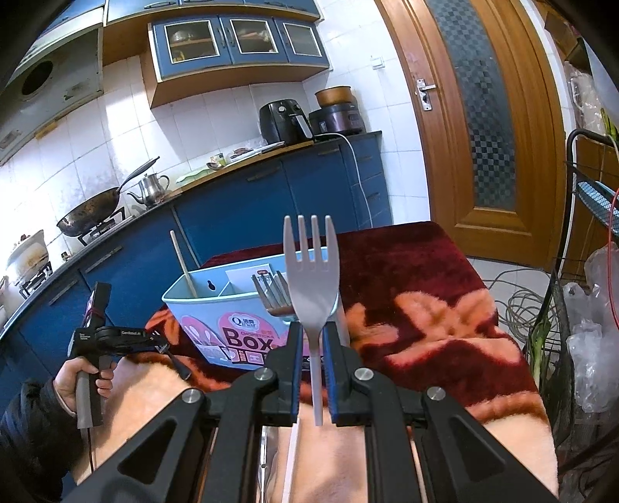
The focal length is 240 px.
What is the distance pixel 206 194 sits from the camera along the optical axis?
72.0 centimetres

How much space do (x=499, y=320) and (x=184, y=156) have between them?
1746mm

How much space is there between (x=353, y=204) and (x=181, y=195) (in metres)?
0.886

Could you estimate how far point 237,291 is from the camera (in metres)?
0.270

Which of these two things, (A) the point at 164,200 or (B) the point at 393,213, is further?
(B) the point at 393,213

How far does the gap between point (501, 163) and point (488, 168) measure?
0.088m

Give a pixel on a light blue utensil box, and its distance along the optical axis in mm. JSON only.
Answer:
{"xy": [217, 309], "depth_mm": 207}

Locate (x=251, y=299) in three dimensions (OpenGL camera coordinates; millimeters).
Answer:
(-49, -26, -192)

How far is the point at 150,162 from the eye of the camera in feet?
2.218

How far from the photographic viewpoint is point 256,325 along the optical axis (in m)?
0.209

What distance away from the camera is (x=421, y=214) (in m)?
1.397

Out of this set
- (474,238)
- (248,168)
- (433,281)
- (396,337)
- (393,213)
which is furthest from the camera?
(393,213)

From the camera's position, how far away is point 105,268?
0.530m

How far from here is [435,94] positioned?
830mm

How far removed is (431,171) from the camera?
110.4cm

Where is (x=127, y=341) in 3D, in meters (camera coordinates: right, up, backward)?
(-0.264, -0.106, -0.255)

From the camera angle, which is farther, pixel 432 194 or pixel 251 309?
pixel 432 194

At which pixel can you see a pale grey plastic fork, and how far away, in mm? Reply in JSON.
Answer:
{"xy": [312, 278], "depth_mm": 135}

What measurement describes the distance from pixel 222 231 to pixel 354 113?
1042mm

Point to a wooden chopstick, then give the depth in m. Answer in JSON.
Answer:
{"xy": [183, 266], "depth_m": 0.268}
